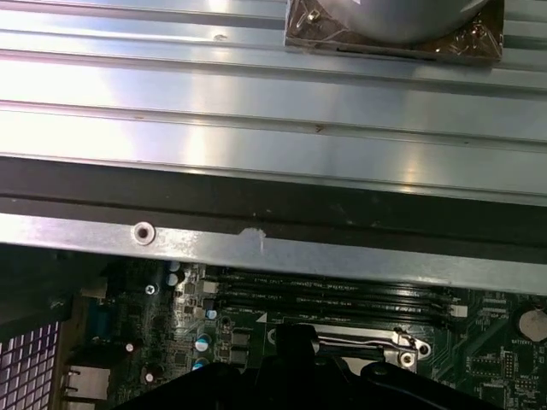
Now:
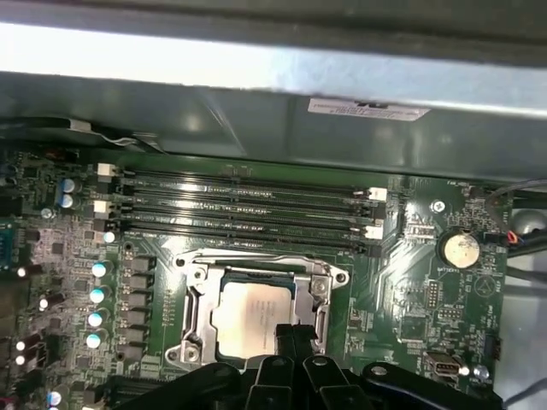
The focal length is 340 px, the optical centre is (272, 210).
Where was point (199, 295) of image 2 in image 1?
hidden
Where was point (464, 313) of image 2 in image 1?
[539, 383]
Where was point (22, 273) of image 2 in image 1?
[130, 349]
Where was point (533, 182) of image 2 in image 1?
out of view
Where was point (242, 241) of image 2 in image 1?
[332, 315]
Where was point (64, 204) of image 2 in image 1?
[170, 282]
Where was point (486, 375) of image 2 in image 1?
out of view
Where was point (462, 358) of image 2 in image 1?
out of view
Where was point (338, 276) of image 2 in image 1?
[421, 348]
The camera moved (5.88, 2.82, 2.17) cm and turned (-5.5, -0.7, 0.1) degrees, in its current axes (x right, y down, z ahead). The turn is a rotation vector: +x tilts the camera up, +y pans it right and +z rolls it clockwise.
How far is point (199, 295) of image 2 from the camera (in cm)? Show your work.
Same point in image 1: hidden, so can't triangulate
Depth ≈ 19.8 cm
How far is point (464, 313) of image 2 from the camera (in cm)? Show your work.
Same point in image 1: (539, 383)
Lens distortion: small
Without the rotation = (539, 383) rotated by (5.5, 0.7, -0.1) degrees = (534, 345)
Shift in x = 534 - 464 = 70 px
Pixels from centre = 534 - 272 = 262 px
Depth = (focal length · move right - pixels from centre · move ahead) / shift = (340 · 5.88 - 262 · 2.17) / 70 = (1999.2 - 568.54) / 70 = 1430.66 / 70 = 20.4 cm
